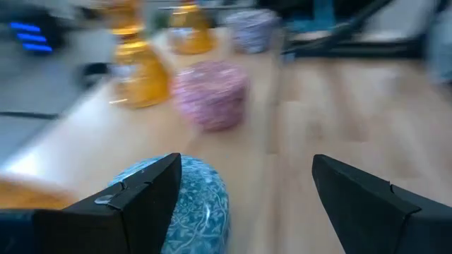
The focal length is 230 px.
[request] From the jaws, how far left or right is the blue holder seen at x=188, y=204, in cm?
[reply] left: 2.7 centimeters
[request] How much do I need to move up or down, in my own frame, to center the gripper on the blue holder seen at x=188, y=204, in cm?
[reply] down: 1.0 centimeters
